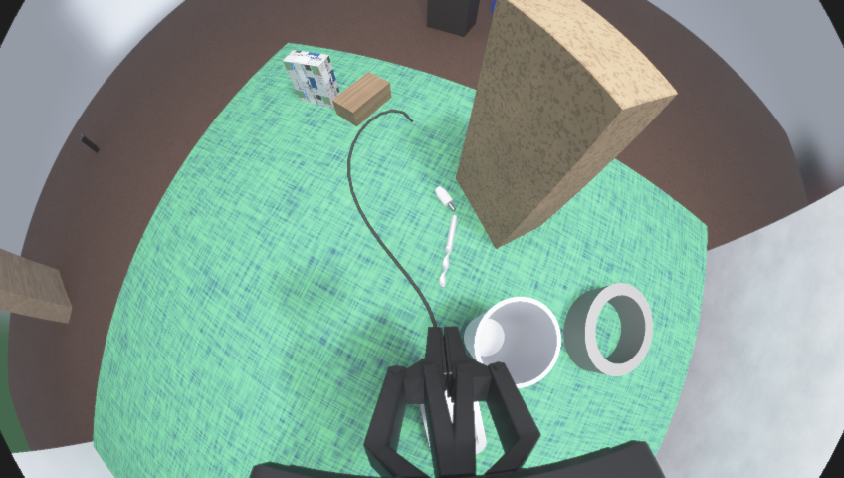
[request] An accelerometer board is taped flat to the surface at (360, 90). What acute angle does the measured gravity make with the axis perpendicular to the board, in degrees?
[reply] 0
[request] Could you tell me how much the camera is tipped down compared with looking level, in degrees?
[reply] 73
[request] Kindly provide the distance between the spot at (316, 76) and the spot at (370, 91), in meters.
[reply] 0.076
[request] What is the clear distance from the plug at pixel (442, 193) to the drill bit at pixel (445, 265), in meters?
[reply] 0.004
